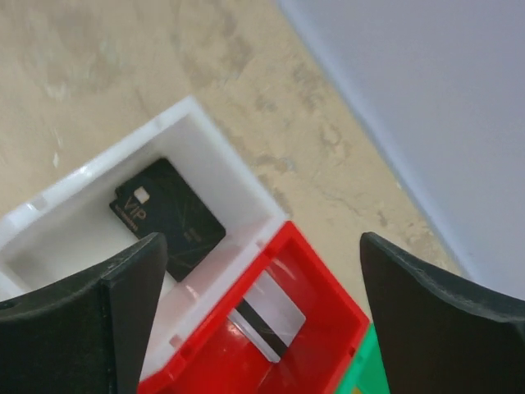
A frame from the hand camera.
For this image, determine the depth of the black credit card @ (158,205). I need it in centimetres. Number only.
30.4
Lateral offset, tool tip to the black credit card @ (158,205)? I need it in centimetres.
left: 9.0
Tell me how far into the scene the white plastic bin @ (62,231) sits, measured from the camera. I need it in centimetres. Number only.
26.7
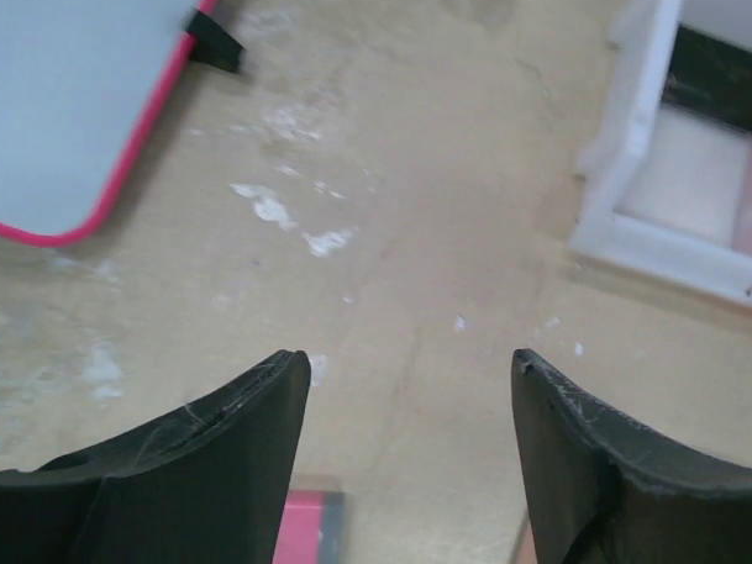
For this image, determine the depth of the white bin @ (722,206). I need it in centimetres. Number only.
32.7
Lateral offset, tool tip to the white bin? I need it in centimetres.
right: 18.6
